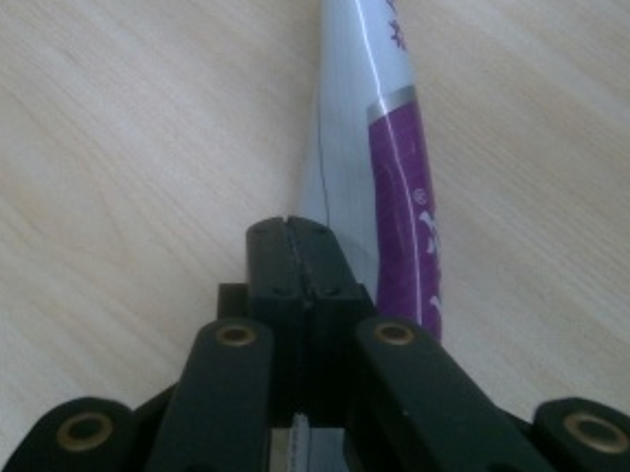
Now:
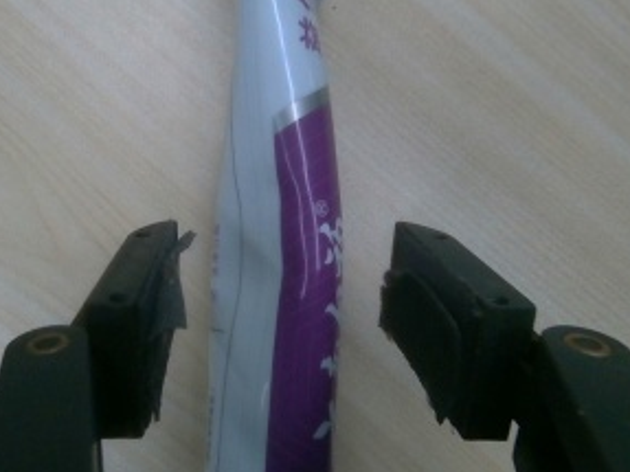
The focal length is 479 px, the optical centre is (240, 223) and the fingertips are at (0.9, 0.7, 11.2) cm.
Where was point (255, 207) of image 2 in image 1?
[345, 201]
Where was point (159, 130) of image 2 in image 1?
[231, 140]
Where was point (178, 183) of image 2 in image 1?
[251, 189]
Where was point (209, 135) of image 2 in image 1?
[281, 144]
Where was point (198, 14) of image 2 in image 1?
[272, 36]
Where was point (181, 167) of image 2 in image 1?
[253, 174]
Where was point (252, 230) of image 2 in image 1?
[342, 224]
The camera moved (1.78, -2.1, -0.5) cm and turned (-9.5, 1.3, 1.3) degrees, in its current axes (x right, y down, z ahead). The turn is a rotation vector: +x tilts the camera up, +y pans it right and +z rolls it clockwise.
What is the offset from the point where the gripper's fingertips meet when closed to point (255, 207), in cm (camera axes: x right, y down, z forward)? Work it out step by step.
Match in image 1: (345, 201)
Lens distortion: small
Corrected for the turn = (345, 201) rotated by (9.5, -1.3, -1.3) degrees = (334, 118)
Shift in y = 118 - 207 = -89 px
Pixels from centre = 118 - 223 = -105 px
Depth = (focal length · move down - pixels from centre · move ahead) / shift = (479 · (-2.1) - (-105) · (-0.5)) / (-89) = (-1005.9 - 52.5) / (-89) = -1058.4 / (-89) = 11.9 cm
Right of the camera = (x - centre x) · depth / focal length = (255 - 240) · 11.9 / 479 = 0.4 cm
Down from the camera = (y - centre y) · depth / focal length = (207 - 223) · 11.9 / 479 = -0.4 cm
Offset = (right, down, depth) - fingertips = (0.4, -0.4, 11.9) - (0.9, 0.7, 11.2) = (-0.5, -1.1, 0.7) cm
Between the fingers? maybe
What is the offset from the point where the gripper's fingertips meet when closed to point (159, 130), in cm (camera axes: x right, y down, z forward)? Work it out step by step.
Match in image 1: (231, 140)
Lens distortion: small
Corrected for the turn = (231, 140) rotated by (9.5, -1.3, -1.3) degrees = (217, 55)
Shift in y = 55 - 130 = -75 px
Pixels from centre = 55 - 223 = -168 px
Depth = (focal length · move down - pixels from centre · move ahead) / shift = (479 · (-2.1) - (-168) · (-0.5)) / (-75) = (-1005.9 - 84) / (-75) = -1089.9 / (-75) = 14.5 cm
Right of the camera = (x - centre x) · depth / focal length = (159 - 240) · 14.5 / 479 = -2.5 cm
Down from the camera = (y - centre y) · depth / focal length = (130 - 223) · 14.5 / 479 = -2.8 cm
Offset = (right, down, depth) - fingertips = (-2.5, -2.8, 14.5) - (0.9, 0.7, 11.2) = (-3.4, -3.5, 3.3) cm
Between the fingers? no
